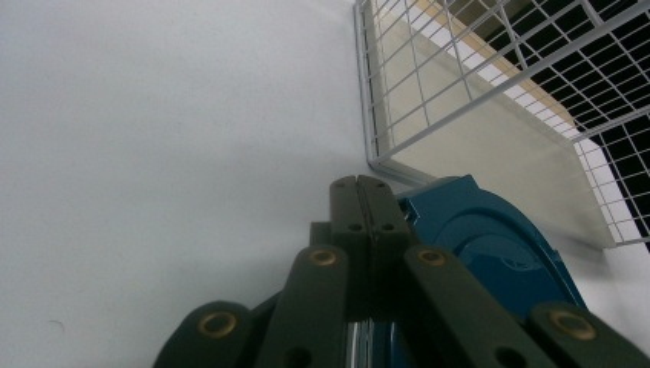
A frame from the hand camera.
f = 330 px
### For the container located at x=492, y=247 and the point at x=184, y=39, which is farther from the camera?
point at x=184, y=39

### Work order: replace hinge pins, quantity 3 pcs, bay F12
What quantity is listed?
3 pcs

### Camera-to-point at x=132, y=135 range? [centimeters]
13.8

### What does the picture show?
A closed dark gripper points over a white surface, with a blue plastic object and a white wire basket to the right.

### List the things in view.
A dark gripper, a blue plastic object, a white wire basket and a white surface.

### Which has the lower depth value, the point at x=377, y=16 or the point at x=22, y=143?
point at x=22, y=143

